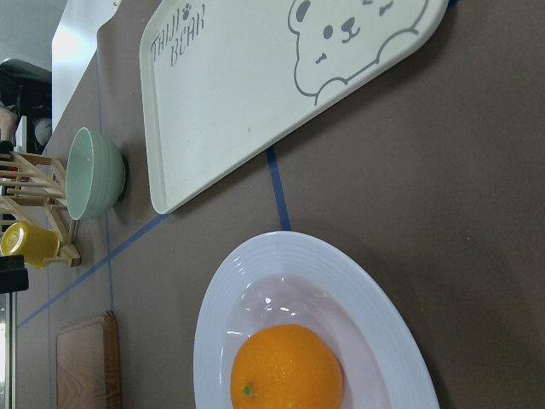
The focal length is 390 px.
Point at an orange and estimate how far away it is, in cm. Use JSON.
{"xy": [286, 368], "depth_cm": 23.3}
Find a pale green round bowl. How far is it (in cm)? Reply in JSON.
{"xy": [95, 169], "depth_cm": 52.3}
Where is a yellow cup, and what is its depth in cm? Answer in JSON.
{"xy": [29, 240], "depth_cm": 68.7}
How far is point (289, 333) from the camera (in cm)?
25.3
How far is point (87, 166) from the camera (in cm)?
62.3
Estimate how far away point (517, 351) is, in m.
0.187
